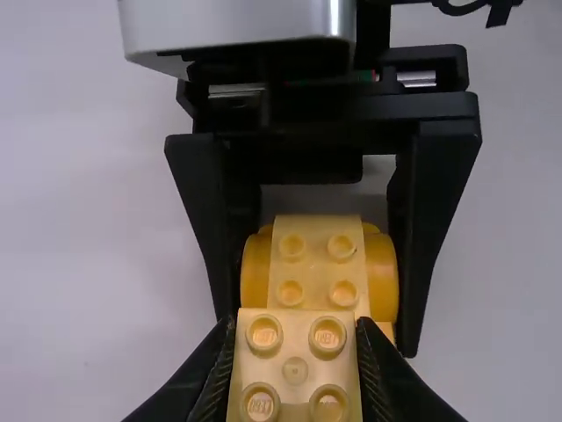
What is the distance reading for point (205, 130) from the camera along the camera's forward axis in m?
0.111

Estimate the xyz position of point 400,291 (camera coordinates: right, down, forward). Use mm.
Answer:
(37, 26, 113)

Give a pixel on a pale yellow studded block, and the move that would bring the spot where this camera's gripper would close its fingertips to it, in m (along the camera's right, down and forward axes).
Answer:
[296,370], offset (0.001, 0.005, -0.009)

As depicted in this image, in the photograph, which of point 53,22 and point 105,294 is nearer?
point 105,294

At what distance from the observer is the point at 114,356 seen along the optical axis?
0.455ft

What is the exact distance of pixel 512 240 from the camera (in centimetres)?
16.0

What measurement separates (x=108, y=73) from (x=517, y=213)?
287 millimetres

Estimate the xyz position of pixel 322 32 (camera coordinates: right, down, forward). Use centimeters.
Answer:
(0.6, -3.3, 6.3)

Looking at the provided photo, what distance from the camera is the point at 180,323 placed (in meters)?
0.145

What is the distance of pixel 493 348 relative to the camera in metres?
0.133

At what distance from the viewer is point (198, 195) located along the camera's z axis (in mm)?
112

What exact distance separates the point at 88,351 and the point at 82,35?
0.916 ft

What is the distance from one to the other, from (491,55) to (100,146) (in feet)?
0.907

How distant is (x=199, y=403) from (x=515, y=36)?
0.323 m

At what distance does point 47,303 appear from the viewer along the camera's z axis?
6.03 inches

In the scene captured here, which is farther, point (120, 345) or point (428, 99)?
point (120, 345)

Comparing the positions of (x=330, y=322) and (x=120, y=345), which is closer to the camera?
(x=330, y=322)

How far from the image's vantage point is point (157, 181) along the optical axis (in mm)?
192
